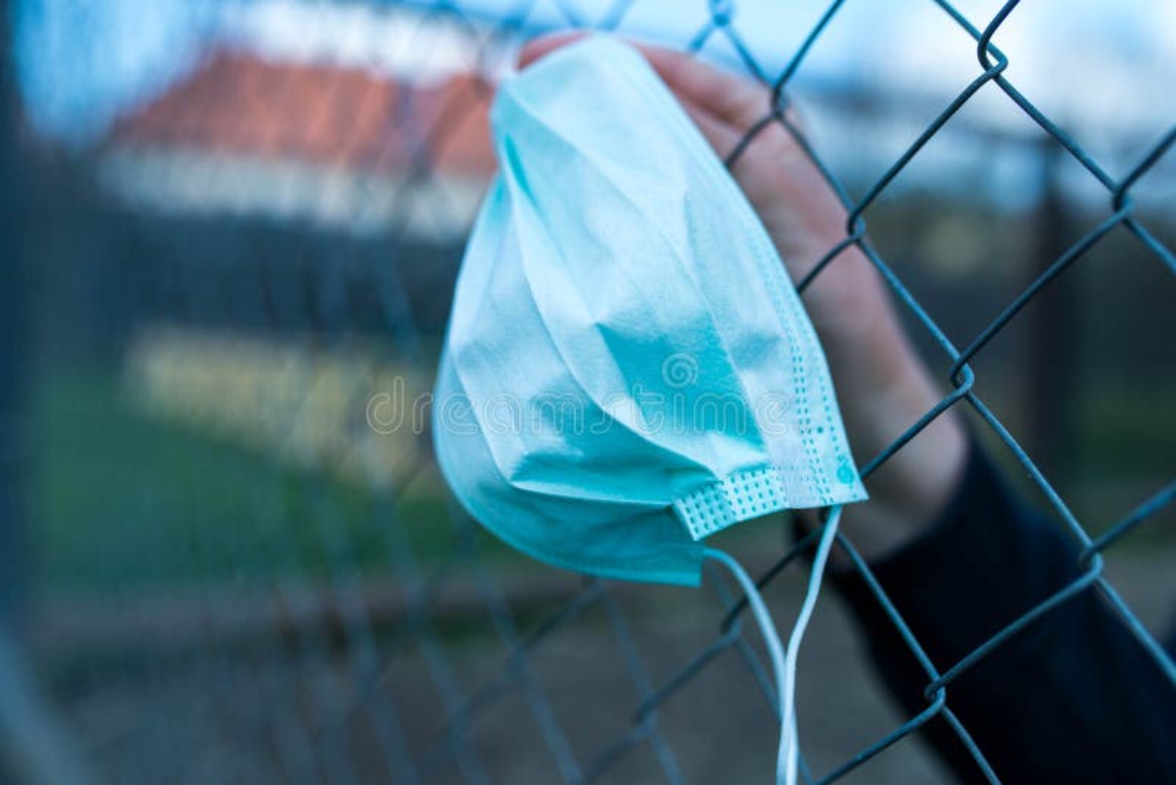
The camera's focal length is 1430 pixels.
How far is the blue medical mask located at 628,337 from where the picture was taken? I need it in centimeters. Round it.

39

